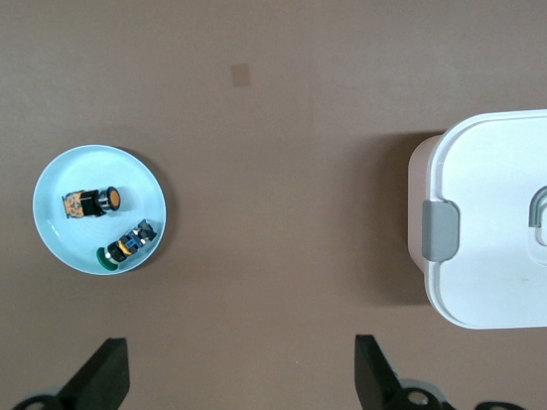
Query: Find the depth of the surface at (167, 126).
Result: Roughly 530 millimetres.
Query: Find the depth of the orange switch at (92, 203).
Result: Roughly 514 millimetres.
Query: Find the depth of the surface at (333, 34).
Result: Roughly 511 millimetres.
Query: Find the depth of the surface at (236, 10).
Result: Roughly 503 millimetres.
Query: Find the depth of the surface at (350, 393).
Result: Roughly 609 millimetres.
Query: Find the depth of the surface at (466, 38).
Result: Roughly 515 millimetres.
